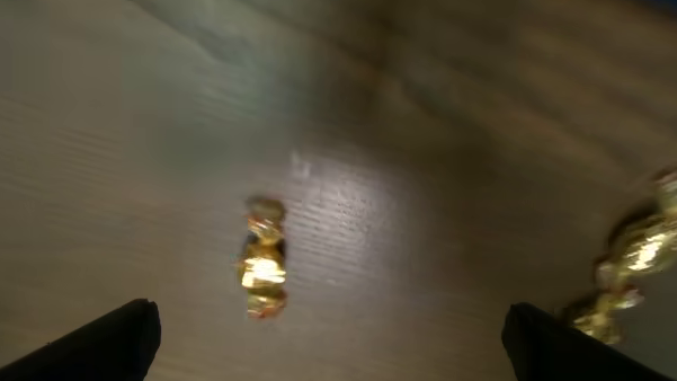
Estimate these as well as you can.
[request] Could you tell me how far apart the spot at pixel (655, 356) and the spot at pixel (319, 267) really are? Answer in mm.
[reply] Around 186 millimetres.
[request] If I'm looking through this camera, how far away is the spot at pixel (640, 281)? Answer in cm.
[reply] Around 18.1 centimetres.
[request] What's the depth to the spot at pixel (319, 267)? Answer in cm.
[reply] Around 17.7 centimetres.
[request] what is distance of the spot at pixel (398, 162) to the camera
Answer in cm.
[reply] Around 16.0 centimetres.
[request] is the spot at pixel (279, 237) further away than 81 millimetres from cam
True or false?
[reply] True.
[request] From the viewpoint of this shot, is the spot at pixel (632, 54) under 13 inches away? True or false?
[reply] True.
